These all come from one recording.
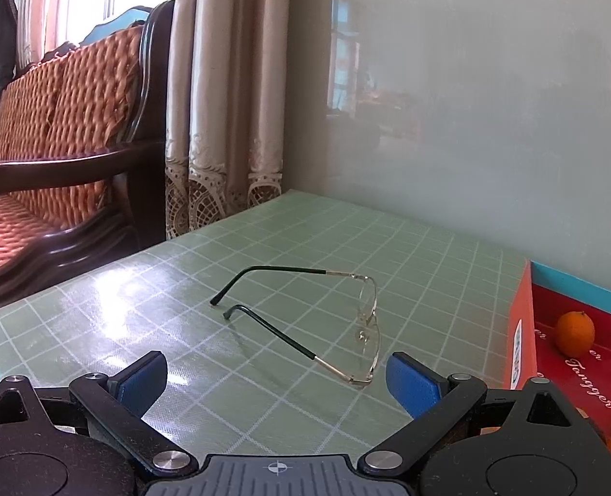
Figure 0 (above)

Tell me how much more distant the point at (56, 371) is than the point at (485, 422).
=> Approx. 10.2 cm.
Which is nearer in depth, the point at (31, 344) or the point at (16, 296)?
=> The point at (31, 344).
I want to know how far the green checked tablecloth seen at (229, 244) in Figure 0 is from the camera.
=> Approx. 38.7 cm.
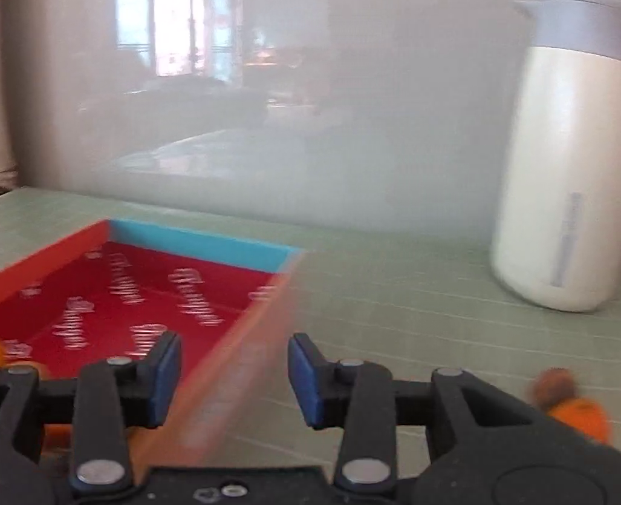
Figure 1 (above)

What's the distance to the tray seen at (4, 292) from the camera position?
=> Approx. 24.3 cm.
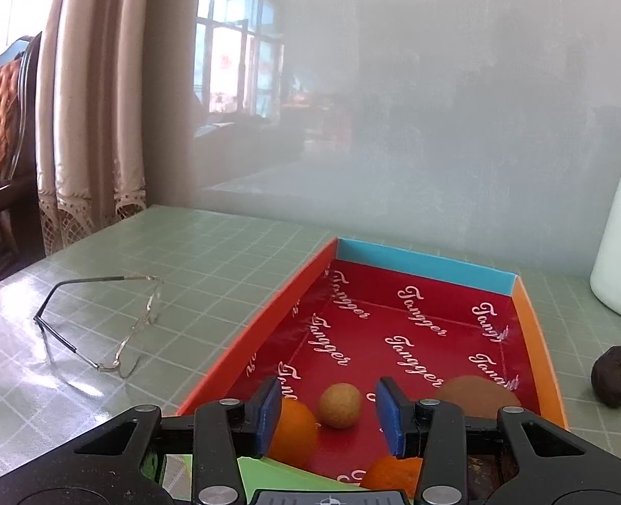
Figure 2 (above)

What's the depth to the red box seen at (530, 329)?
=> Approx. 22.6 cm.
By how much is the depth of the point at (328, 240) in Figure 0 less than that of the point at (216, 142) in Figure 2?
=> 17.4 cm.
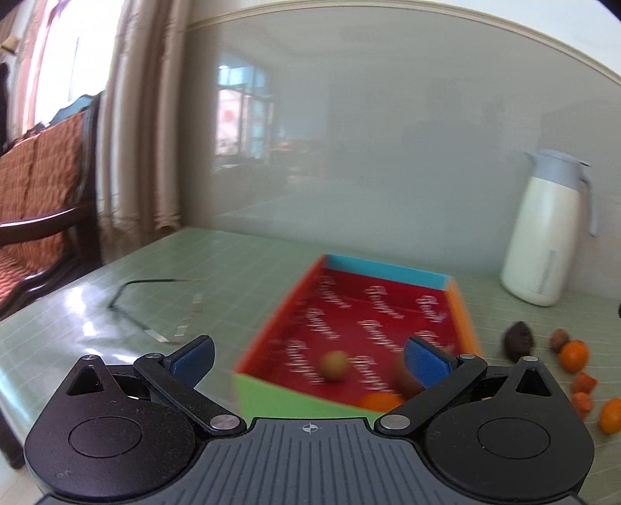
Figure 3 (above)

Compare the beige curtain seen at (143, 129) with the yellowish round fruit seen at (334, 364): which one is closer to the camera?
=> The yellowish round fruit.
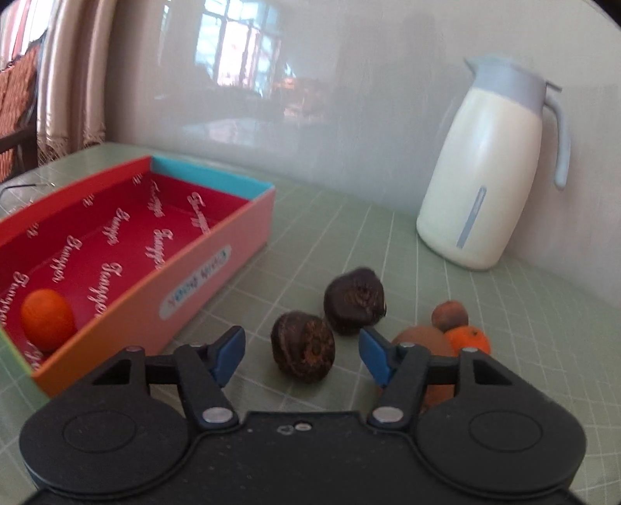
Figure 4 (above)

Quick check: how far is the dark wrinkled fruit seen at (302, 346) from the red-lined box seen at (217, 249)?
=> Approx. 8.5 cm.
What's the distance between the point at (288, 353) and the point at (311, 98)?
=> Approx. 40.2 cm.
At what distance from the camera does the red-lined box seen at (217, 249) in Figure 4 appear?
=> Approx. 18.4 cm.
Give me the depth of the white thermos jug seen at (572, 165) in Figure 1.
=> Approx. 30.4 cm.
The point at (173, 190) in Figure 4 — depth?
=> Approx. 29.1 cm.
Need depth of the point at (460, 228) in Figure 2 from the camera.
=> Approx. 50.8 cm.
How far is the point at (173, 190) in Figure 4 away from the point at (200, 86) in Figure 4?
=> Approx. 30.5 cm.
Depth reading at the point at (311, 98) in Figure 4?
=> Approx. 40.4 cm.
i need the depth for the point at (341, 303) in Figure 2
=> Approx. 33.9 cm.
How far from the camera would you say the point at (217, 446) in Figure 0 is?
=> Approx. 16.2 cm.
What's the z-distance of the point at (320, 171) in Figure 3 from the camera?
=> Approx. 55.5 cm.
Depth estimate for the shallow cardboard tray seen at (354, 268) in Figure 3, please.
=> Approx. 36.4 cm.
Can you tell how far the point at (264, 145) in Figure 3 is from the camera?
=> Approx. 56.9 cm.
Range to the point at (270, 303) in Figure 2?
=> Approx. 21.8 cm.
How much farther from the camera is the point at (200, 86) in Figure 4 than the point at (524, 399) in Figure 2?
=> 25.1 cm.
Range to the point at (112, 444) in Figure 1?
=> Approx. 6.1 cm.
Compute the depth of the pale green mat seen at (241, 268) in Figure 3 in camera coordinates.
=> Approx. 44.0 cm.
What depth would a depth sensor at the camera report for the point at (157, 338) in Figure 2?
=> Approx. 27.3 cm.
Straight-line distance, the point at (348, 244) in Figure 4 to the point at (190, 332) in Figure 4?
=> Approx. 19.3 cm.
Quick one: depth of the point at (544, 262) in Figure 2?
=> Approx. 47.3 cm.
